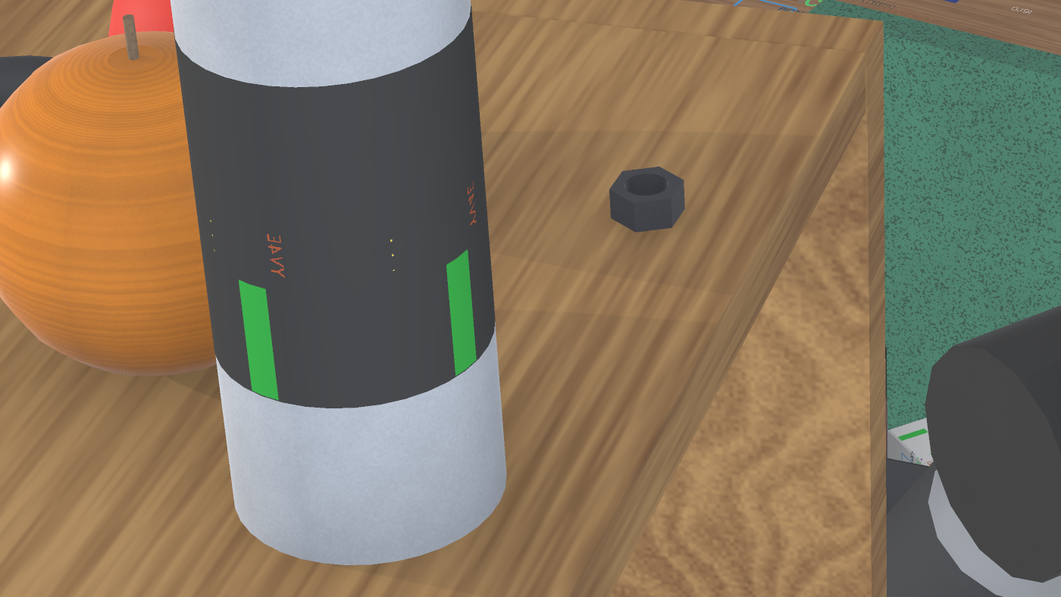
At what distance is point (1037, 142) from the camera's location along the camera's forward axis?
162.0cm

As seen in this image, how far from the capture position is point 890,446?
5.457 ft

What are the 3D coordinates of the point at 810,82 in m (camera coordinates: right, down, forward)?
(0.073, -0.056, 0.901)

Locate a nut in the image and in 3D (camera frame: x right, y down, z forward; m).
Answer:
(647, 199), at (0.028, -0.024, 0.838)

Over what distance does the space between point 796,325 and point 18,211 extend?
279 millimetres

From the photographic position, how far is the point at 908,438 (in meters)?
1.654

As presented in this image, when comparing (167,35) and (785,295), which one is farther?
(785,295)

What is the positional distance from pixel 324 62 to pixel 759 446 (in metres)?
0.352

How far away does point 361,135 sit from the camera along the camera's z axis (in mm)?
678

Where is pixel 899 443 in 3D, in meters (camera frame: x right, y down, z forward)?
(0.177, 0.069, 1.653)

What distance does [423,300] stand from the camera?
70.3 cm

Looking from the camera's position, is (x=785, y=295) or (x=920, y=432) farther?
(x=920, y=432)

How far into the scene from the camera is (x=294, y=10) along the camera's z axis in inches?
26.08

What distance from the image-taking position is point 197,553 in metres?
0.739

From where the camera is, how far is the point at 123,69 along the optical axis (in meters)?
0.768

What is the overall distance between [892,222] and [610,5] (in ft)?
2.515

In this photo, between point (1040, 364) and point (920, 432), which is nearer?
point (1040, 364)

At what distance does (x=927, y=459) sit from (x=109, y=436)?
0.905 meters
